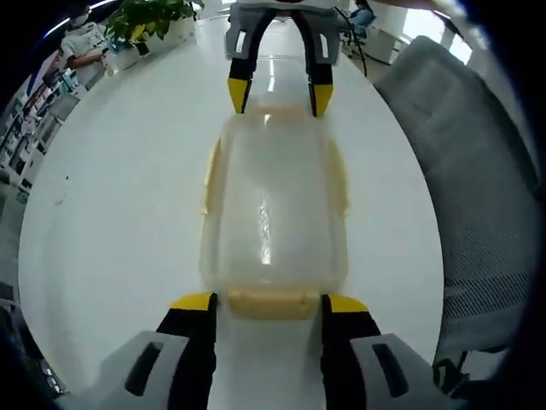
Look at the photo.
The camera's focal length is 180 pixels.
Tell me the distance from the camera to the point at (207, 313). 0.082 m
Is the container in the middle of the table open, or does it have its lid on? The container has its lid on.
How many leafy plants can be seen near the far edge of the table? There is one leafy plant.
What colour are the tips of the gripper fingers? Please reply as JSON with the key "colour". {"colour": "yellow"}
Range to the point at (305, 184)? 0.155 m
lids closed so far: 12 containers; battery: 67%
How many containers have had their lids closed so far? 12 containers
